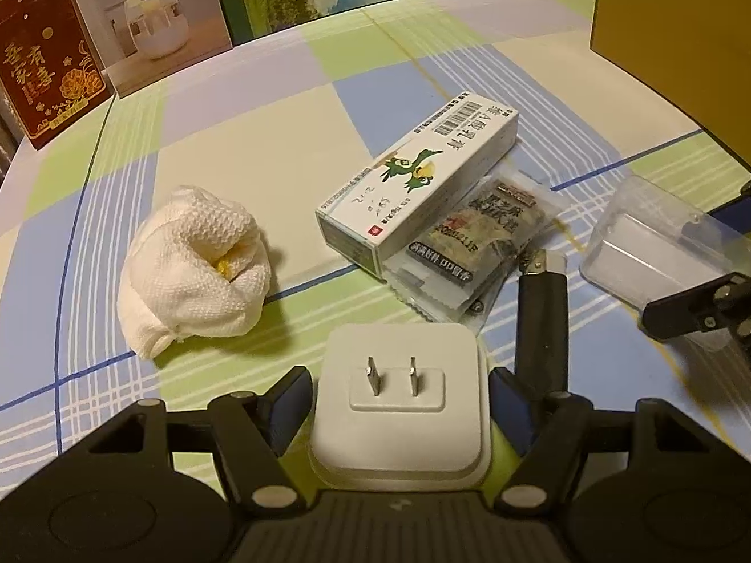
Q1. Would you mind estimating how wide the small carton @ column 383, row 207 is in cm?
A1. 4.3 centimetres.

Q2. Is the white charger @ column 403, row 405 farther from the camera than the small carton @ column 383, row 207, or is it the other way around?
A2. The small carton.

